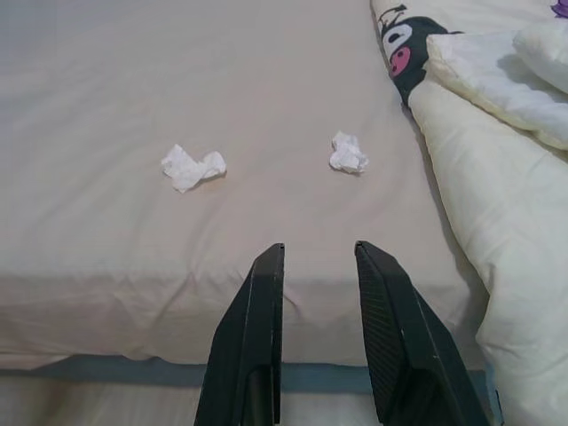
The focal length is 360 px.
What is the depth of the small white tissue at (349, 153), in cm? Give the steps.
Physical span ≈ 3.9 cm
Edge pixels: (334, 149), (367, 158)
Span in the image = sqrt((367 - 334)^2 + (158 - 149)^2) = 34 px
Distance = focal length * physical span / span in the image = 360 * 3.9 / 34 = 41.3 cm
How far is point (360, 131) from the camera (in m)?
0.437
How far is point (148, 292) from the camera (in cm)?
33.9
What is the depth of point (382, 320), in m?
0.081
